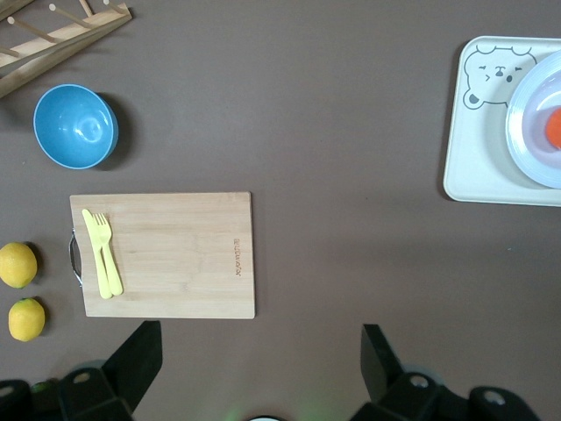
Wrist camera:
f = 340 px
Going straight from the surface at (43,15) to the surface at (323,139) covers 20.3 inches.
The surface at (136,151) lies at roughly 23.7 inches from the camera.
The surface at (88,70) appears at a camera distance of 22.9 inches.
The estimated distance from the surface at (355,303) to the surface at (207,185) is 13.7 inches.
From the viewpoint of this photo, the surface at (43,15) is 22.4 inches away.
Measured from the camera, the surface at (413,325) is 25.1 inches away.
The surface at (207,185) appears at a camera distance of 23.9 inches.
